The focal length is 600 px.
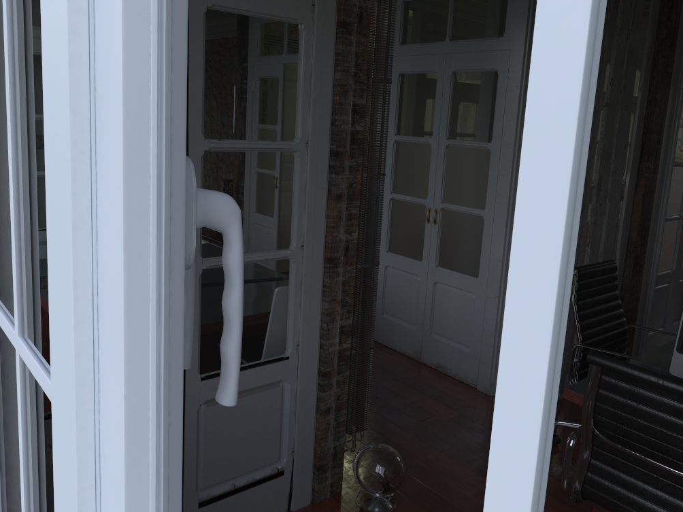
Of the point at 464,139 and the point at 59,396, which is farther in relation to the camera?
the point at 464,139

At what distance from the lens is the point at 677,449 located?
184 centimetres

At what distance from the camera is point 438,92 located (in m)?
4.03

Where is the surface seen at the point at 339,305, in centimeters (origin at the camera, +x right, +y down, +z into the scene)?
(-1, 21, 262)

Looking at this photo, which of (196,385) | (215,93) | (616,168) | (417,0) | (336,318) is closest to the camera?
(215,93)

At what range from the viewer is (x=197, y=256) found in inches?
85.4

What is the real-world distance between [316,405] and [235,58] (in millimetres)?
1507

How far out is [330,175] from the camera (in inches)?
97.1

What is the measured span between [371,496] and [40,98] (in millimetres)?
2135

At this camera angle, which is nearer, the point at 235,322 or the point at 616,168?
the point at 235,322

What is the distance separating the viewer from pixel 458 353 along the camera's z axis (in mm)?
4139

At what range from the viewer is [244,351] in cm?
240

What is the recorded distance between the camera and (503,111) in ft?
12.0

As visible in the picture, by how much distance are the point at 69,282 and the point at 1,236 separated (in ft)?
2.54

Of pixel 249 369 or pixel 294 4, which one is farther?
pixel 249 369

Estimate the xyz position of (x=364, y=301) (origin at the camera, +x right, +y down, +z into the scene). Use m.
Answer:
(0.10, 0.20, 2.68)

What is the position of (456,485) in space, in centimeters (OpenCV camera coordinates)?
(56, 111, 297)

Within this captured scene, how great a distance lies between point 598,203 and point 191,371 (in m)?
2.75

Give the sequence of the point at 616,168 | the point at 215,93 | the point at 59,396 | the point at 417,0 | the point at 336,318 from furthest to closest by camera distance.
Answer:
the point at 417,0 → the point at 616,168 → the point at 336,318 → the point at 215,93 → the point at 59,396

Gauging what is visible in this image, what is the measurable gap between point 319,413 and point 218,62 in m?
1.54

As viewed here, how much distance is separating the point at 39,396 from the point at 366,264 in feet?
5.34

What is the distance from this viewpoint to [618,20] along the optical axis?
352 cm

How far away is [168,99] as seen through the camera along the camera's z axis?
14.6 inches
